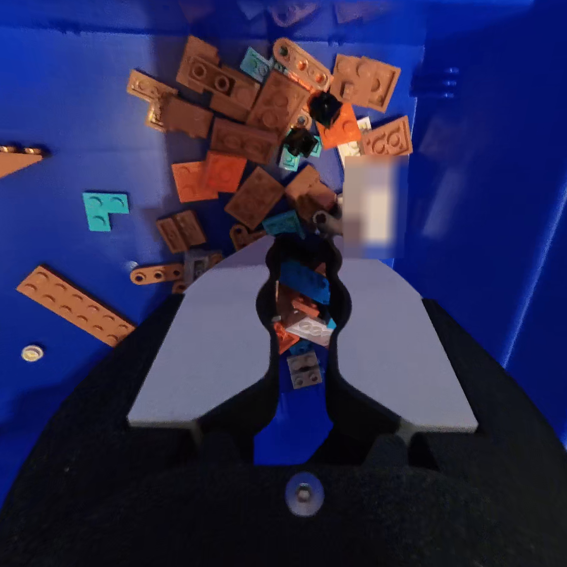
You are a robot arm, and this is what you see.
The segment joining the blue bin at <530, 165> and the point at <557, 361> has a length of 0.058 meters.
The blue bin at <530, 165> sits 0.090 meters from the camera.
The distance from the camera to the point at <20, 105> is 0.121 meters.
Seen from the camera, the point at <43, 170> lies at a depth of 0.133 meters.
